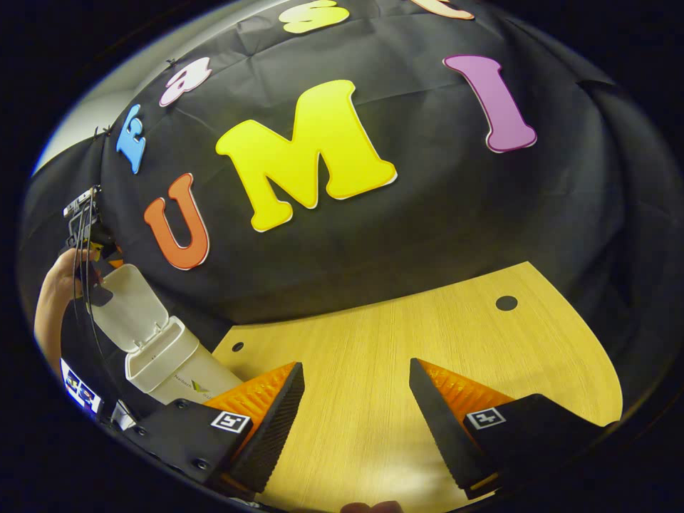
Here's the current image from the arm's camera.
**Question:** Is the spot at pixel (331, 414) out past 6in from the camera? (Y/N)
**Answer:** Y

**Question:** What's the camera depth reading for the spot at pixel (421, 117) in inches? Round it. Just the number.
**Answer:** 14

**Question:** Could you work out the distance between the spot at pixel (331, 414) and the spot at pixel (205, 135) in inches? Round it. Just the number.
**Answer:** 31

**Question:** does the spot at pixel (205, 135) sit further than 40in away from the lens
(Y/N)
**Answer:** N

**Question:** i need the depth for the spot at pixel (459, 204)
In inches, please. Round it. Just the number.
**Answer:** 17

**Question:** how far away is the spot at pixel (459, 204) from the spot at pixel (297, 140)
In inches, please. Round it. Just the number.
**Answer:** 15

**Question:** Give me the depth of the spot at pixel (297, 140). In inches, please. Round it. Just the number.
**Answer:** 17

